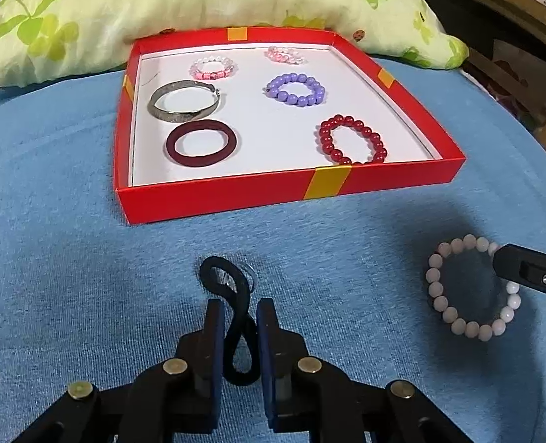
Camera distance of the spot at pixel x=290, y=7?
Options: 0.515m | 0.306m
0.306m
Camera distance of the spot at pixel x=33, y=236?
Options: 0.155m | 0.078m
0.155m
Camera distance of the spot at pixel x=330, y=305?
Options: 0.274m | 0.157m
0.157m
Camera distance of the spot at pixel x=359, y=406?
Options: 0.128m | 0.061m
0.061m
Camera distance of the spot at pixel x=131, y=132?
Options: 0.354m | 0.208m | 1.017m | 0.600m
0.208m
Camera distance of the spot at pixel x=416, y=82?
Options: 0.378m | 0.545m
0.378m
